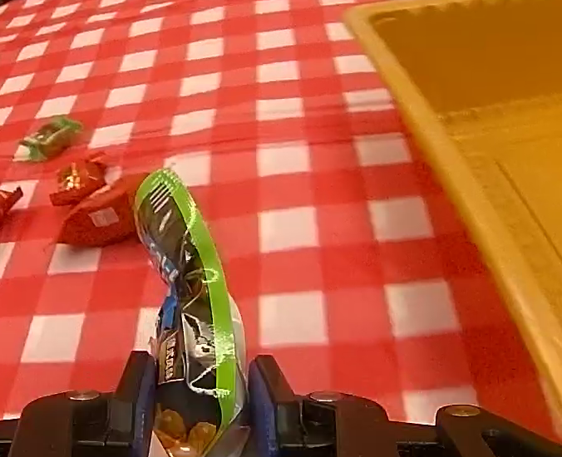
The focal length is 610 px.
[request] Of the spot at <112, 297> and the spot at <221, 55>, which is a longer way from the camera? Reply in plain English.
[reply] That's the spot at <221, 55>.
[request] Please report the distance between the lens and the spot at <130, 136>. Give it in metres. No need to be exact. Reply in plain English.
[reply] It's 0.39 m away.
[request] Any idea how far the spot at <226, 1> is from the spot at <61, 169>? Give it in metres. No need to be exact. Reply in plain English.
[reply] Around 0.24 m, point to point.
[request] The spot at <377, 167> is how far from the camera? Give it in metres. No need to be exact. Reply in plain English.
[reply] 0.33 m or so.
[request] Estimate the camera's range to the spot at <61, 169>. Give it in metres. No need to be exact. Reply in plain English.
[reply] It's about 0.37 m away.
[request] Let me know the depth of the spot at <226, 1>. Give it in metres. No need to be exact. Reply in plain English.
[reply] It's 0.52 m away.
